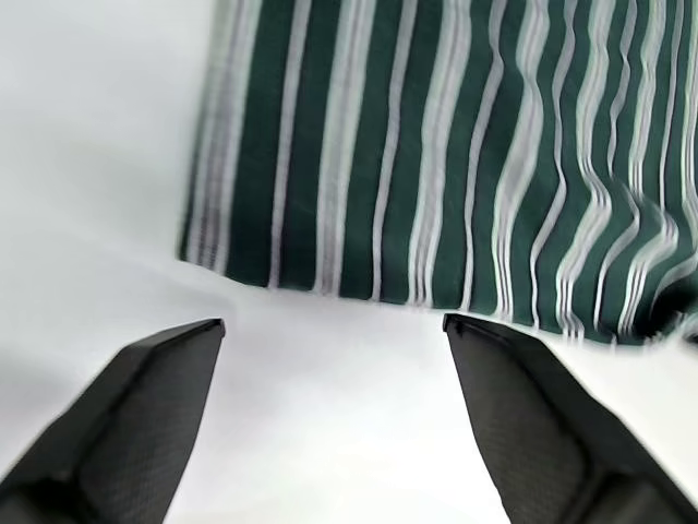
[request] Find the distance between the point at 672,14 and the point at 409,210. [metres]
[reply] Roughly 0.21 metres.
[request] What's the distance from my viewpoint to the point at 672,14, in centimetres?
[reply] Roughly 18 centimetres.
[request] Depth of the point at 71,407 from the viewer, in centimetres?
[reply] Roughly 6 centimetres.
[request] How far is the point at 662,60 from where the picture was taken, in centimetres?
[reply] Roughly 18 centimetres.
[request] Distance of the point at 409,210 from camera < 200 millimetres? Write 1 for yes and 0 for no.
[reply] 1
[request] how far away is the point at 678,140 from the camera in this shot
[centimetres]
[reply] Roughly 19 centimetres.
